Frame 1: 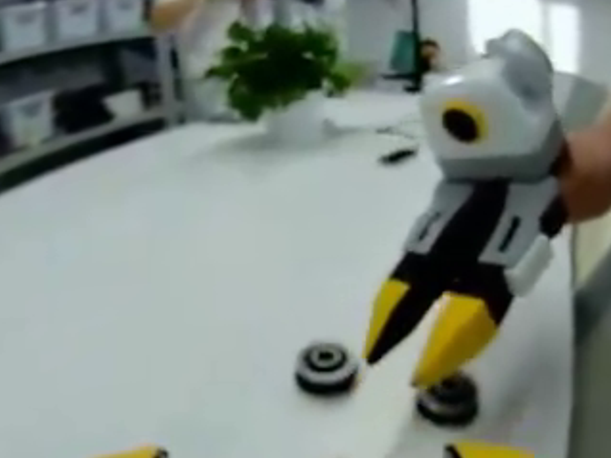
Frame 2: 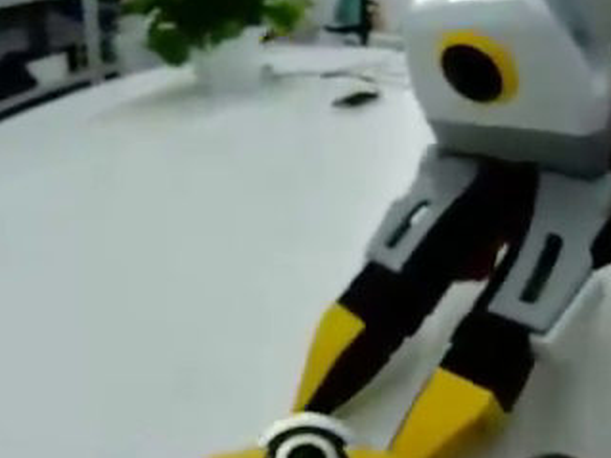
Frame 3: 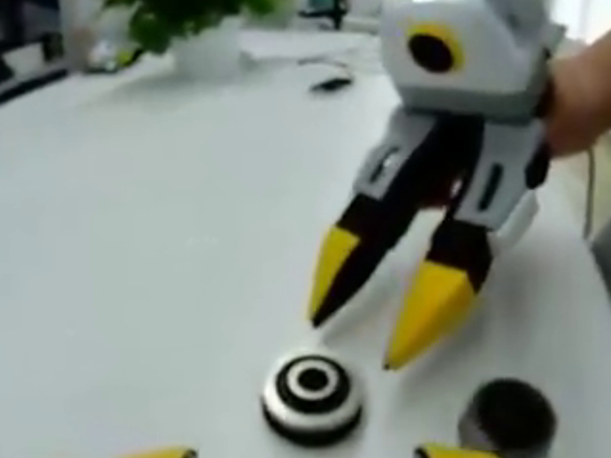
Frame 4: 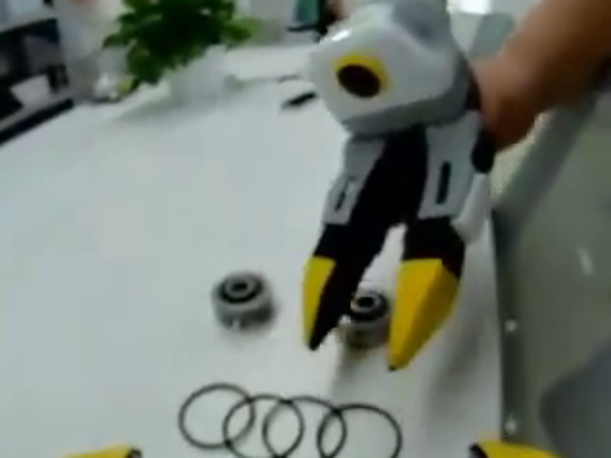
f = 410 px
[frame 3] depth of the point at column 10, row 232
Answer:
Roughly 11.2 in.
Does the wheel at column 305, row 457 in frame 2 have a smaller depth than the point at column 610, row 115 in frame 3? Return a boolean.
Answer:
True
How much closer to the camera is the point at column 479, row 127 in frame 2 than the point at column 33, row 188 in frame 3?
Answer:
9.0 in.
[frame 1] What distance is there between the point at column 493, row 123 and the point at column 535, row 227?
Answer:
Roughly 2.3 in.
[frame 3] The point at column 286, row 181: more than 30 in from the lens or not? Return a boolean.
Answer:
False
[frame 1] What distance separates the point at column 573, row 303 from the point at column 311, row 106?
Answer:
Roughly 28.5 in.
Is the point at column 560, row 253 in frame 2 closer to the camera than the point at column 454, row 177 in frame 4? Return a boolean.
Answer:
True
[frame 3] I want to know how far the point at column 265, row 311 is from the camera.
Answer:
Roughly 8.4 in.
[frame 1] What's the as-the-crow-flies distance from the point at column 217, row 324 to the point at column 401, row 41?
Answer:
Roughly 81.2 in.
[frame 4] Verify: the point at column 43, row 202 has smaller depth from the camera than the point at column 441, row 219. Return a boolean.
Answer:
False
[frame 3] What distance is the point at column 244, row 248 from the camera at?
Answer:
Roughly 10.4 in.
